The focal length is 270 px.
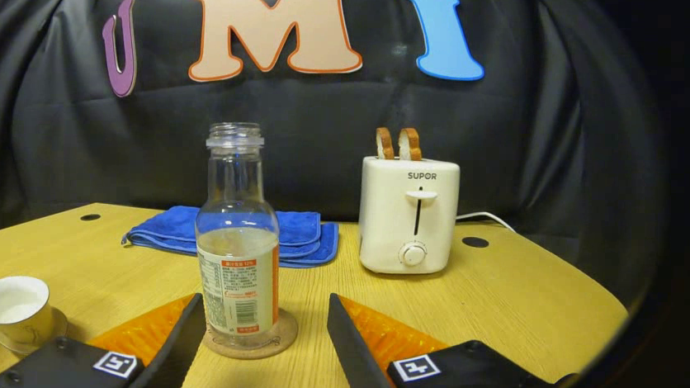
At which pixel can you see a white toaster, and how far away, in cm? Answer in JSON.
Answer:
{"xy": [409, 217], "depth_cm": 31.6}

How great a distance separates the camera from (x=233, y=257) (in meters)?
0.144

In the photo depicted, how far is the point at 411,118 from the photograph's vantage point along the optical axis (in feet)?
1.685

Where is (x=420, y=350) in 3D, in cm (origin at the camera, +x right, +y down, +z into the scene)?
(3.8, 7.4, 9.2)

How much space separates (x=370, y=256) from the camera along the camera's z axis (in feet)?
1.128

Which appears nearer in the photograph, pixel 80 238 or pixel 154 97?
pixel 80 238

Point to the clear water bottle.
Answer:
[237,246]

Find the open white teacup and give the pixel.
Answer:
(12,302)

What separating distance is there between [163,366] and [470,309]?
0.978 ft

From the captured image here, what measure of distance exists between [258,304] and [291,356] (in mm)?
74

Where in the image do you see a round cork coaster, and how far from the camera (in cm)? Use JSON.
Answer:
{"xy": [283, 341], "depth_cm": 19.4}

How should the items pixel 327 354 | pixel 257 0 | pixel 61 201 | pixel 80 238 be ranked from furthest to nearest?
pixel 61 201, pixel 257 0, pixel 80 238, pixel 327 354

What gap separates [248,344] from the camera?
0.168 metres

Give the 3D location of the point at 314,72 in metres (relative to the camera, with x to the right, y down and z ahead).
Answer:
(-0.049, -0.277, 0.479)

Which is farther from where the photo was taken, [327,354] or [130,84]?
[130,84]

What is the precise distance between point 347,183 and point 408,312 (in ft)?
1.124

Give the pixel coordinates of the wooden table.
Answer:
[489,304]

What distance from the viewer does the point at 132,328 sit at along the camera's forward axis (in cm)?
7.5

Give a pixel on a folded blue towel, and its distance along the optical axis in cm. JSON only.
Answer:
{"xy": [295, 229], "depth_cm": 43.9}

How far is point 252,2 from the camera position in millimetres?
419

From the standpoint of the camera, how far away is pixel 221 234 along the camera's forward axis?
0.470 ft

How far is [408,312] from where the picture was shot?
10.20 inches

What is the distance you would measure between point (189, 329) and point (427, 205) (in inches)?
11.06
